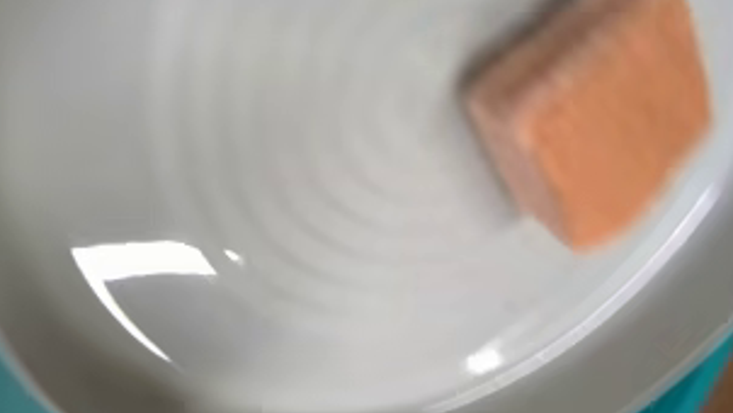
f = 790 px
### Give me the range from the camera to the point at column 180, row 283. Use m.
0.150m from the camera.

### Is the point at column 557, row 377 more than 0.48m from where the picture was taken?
no

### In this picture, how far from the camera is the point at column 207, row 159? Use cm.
Roughly 14.2cm from the viewpoint.

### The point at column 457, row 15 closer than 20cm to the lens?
yes

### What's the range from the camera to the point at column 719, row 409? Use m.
Around 0.255m.

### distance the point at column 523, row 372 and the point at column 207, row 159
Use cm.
I get 10.0cm.

